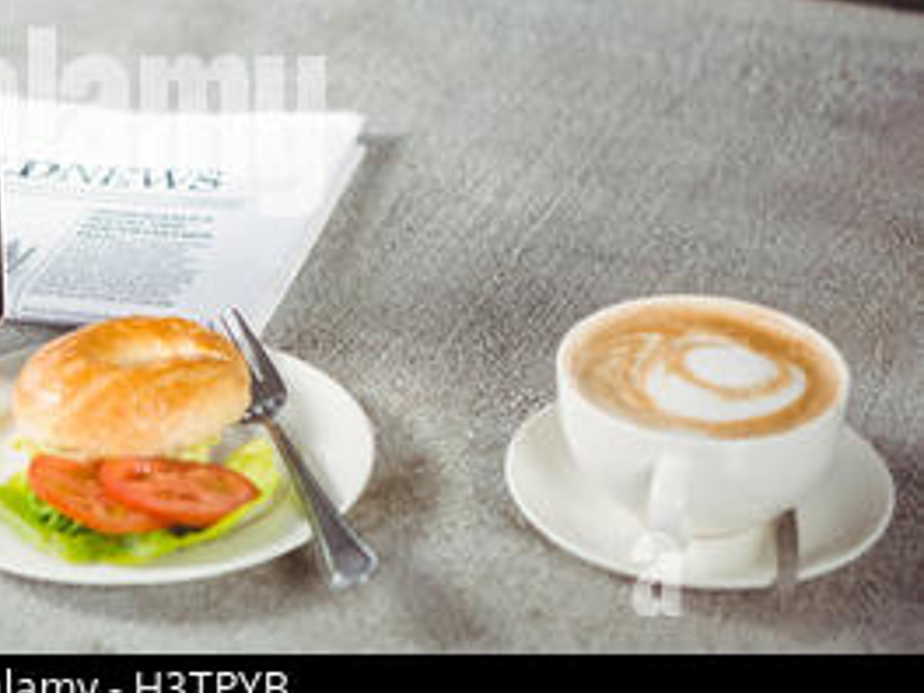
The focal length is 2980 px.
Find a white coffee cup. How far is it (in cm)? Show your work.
Pixel: (698, 460)
Opposite edges: (561, 421), (831, 463)
Size in pixels = sqrt((831 - 561)**2 + (463 - 421)**2) = 273 px
True size ~ 10.4 cm
Distance = focal length * true size / size in pixels = 2980 * 10.4 / 273 = 113.5 cm
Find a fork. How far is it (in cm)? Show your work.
Pixel: (306, 484)
Opposite edges: (232, 309), (355, 582)
Size in pixels = sqrt((355 - 232)**2 + (582 - 309)**2) = 299 px
True size ~ 11.8 cm
Distance = focal length * true size / size in pixels = 2980 * 11.8 / 299 = 117.6 cm
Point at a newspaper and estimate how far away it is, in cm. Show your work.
Pixel: (162, 208)
Opposite edges: (5, 225), (348, 183)
Size in pixels = sqrt((348 - 5)**2 + (225 - 183)**2) = 346 px
True size ~ 17.0 cm
Distance = focal length * true size / size in pixels = 2980 * 17.0 / 346 = 146.4 cm
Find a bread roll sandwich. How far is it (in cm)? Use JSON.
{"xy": [134, 442], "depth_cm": 121.4}
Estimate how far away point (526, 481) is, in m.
1.227
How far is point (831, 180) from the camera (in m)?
1.488
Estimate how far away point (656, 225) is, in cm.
144.8
